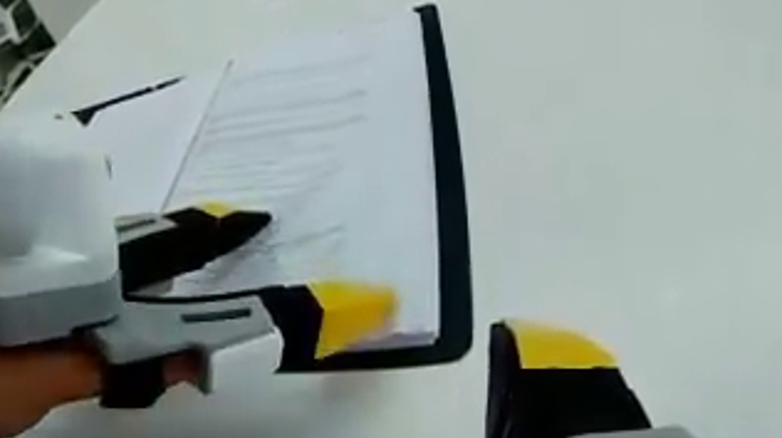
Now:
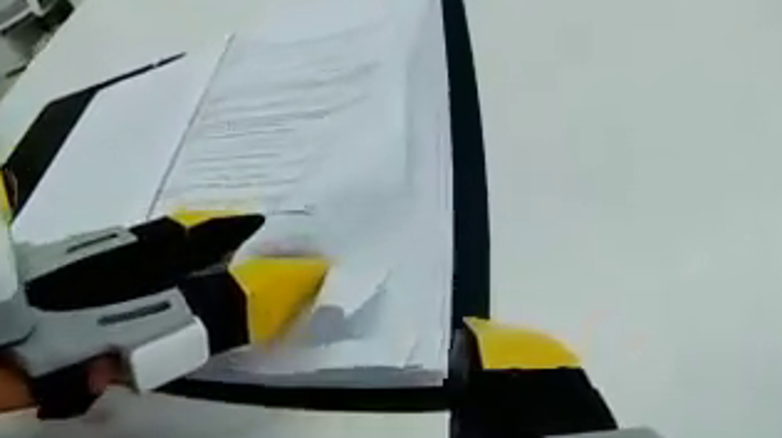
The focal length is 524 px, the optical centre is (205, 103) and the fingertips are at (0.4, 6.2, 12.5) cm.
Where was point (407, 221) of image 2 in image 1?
[397, 222]
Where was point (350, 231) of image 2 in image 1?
[347, 230]
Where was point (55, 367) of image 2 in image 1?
[136, 357]
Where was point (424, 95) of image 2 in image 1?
[408, 117]
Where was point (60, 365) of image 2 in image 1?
[141, 356]
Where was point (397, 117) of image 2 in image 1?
[384, 136]
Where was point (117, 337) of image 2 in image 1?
[198, 336]
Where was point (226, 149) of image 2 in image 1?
[228, 160]
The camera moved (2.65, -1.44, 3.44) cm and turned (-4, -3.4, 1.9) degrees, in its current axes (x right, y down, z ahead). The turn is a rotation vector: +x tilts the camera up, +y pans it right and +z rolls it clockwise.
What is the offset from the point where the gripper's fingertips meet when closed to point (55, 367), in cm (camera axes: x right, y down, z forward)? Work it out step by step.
In image 1: (136, 357)
Lens distortion: too large to triangulate
Depth ≈ 15.9 cm
Right of the camera ≈ -5.2 cm
Down from the camera ≈ 9.1 cm
Offset = (right, down, depth) - fingertips = (-5.2, 9.1, 15.9) - (0.4, 6.2, 12.5) = (-5.6, 2.9, 3.4) cm
Between the fingers? no
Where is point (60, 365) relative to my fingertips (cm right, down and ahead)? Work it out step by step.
In image 1: (141, 356)
Lens distortion: too large to triangulate
Depth ≈ 16.0 cm
Right of the camera ≈ -5.0 cm
Down from the camera ≈ 9.0 cm
Offset = (right, down, depth) - fingertips = (-5.0, 9.0, 16.0) - (0.4, 6.2, 12.5) = (-5.4, 2.8, 3.5) cm
Between the fingers? no
